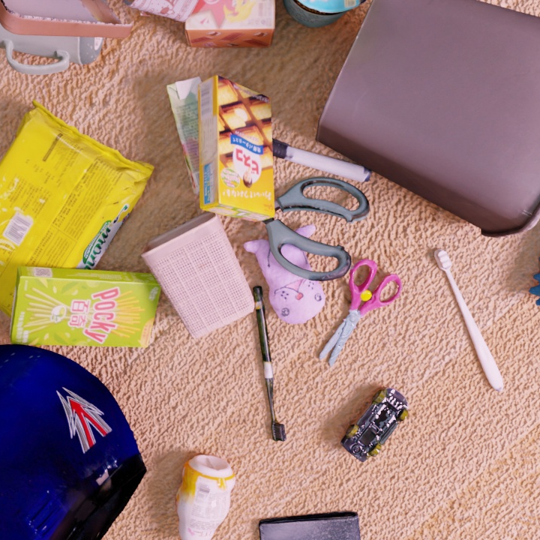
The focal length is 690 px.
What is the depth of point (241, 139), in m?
0.716
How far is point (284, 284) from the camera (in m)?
0.760
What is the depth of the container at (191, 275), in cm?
75.7
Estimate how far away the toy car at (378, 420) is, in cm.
79.2
